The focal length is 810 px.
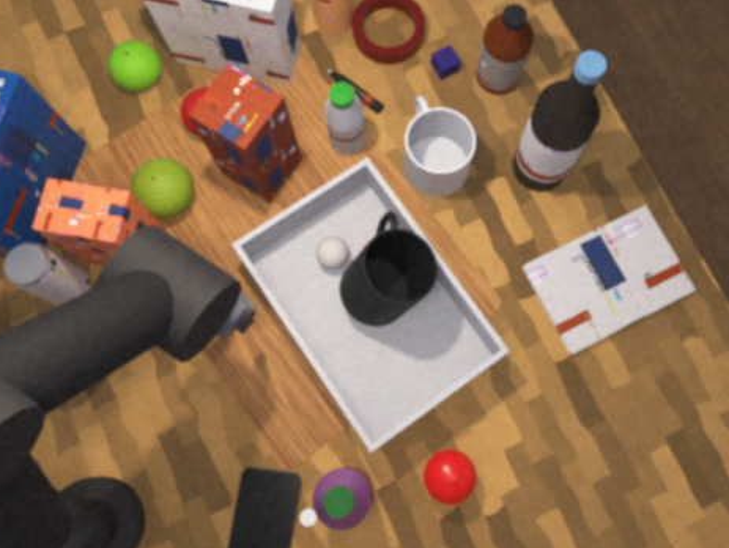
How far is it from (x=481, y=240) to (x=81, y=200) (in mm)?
494

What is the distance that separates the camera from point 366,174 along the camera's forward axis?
1.05 meters

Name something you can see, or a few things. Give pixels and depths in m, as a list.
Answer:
- book (608, 279): 1.043 m
- cube (446, 62): 1.097 m

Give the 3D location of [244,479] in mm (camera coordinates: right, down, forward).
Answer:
(-142, 246, 1008)

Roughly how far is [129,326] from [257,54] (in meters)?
0.54

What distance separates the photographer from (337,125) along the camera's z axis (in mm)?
1001

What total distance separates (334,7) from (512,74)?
0.26m

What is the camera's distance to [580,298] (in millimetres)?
1039

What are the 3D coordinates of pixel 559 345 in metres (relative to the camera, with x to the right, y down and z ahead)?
(0.253, 0.093, 1.038)

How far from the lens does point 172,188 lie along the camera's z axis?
3.375ft

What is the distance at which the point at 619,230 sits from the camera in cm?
105.7

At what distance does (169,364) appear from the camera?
3.442 feet

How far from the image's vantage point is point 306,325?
1.05m

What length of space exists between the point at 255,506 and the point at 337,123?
47.3 centimetres

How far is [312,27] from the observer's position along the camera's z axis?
3.765 ft
